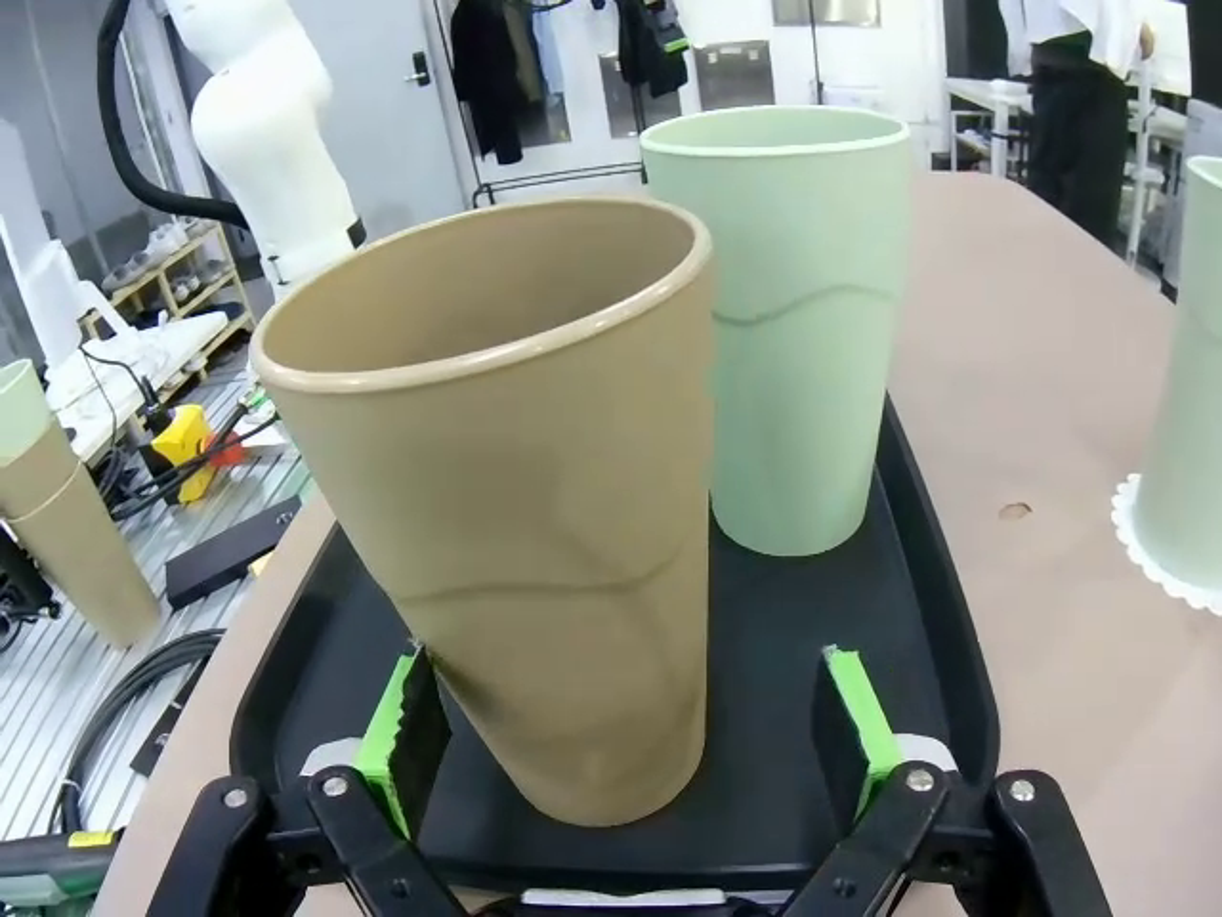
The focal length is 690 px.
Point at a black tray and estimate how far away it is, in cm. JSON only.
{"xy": [749, 826], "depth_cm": 18.0}
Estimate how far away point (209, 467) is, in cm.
64.3
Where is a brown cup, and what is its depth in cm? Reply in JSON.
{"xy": [485, 383], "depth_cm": 8.6}
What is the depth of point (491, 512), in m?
0.101
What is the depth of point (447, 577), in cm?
11.3
